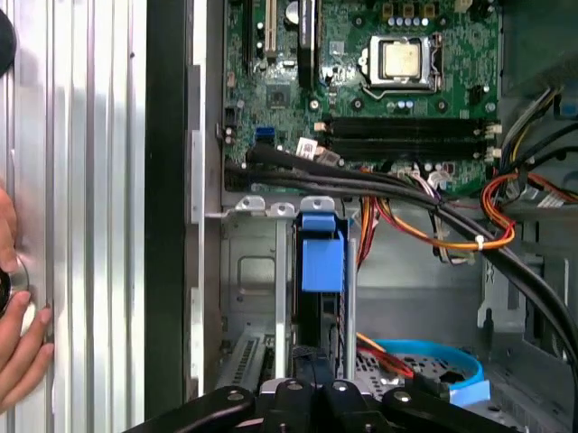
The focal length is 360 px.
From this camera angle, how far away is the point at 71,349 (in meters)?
0.347

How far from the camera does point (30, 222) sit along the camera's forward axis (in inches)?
13.60

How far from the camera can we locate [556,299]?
21.1cm

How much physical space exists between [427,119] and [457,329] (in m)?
0.196

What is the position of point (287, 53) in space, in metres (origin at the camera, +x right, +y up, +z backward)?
(-0.002, 0.149, -0.316)

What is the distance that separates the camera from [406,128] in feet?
1.023

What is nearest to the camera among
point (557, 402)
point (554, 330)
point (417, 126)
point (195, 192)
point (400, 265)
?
point (195, 192)

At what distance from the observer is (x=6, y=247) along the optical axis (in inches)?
12.56

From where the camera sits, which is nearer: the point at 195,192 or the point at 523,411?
the point at 195,192

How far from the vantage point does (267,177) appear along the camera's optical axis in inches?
10.23

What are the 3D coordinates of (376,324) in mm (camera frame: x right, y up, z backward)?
(82, -97, -335)

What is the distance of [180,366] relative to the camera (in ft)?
0.546

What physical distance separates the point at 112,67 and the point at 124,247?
0.575 feet

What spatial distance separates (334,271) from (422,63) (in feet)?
0.755

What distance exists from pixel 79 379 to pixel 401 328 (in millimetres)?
317

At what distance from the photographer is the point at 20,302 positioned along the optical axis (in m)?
0.329

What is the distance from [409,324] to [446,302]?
0.040 meters

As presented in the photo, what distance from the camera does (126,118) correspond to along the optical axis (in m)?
0.343

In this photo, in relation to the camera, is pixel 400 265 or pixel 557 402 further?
pixel 400 265

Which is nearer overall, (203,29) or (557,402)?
(203,29)

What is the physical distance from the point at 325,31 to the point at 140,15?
0.180 meters

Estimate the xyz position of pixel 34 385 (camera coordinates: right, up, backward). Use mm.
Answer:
(-245, -158, -339)

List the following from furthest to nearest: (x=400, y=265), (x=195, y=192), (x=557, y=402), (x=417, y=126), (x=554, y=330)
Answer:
1. (x=400, y=265)
2. (x=417, y=126)
3. (x=557, y=402)
4. (x=554, y=330)
5. (x=195, y=192)
